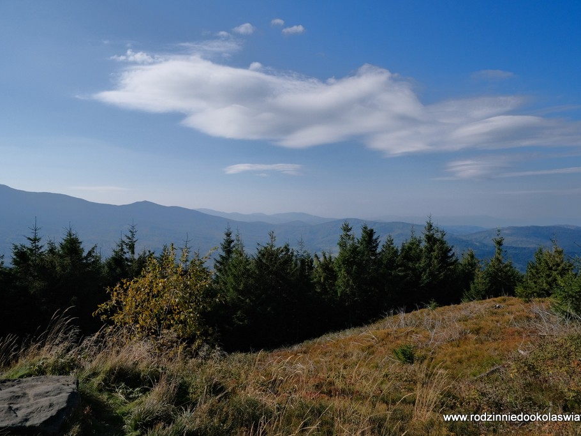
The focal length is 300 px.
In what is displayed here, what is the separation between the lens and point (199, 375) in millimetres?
5452

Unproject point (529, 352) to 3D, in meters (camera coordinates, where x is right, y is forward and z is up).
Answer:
(6.70, 8.35, -3.80)

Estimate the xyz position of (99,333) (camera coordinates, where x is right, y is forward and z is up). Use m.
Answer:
(-4.43, 6.93, -2.69)

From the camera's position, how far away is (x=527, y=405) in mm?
5361

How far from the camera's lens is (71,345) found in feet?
22.9

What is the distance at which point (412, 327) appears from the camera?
683 inches

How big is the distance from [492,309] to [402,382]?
16.0 m

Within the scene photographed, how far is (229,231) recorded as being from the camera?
47.3 metres

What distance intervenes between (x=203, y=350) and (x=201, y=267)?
4039 mm

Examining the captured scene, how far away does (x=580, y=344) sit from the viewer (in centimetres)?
743

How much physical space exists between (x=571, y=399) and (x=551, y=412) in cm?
56

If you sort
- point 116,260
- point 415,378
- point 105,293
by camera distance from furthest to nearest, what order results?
point 116,260
point 105,293
point 415,378

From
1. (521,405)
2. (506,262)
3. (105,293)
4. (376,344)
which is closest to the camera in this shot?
(521,405)

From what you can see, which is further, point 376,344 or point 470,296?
point 470,296

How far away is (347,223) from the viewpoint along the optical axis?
4191cm

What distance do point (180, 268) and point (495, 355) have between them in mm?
11928

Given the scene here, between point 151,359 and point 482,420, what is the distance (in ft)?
21.3

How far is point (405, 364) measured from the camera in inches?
420

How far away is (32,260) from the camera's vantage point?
86.6ft

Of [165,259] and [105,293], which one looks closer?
[165,259]

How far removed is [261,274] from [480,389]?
1057 inches

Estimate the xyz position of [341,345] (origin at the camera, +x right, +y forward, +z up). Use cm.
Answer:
(292, 1702, -729)

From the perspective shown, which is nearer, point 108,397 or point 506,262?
point 108,397
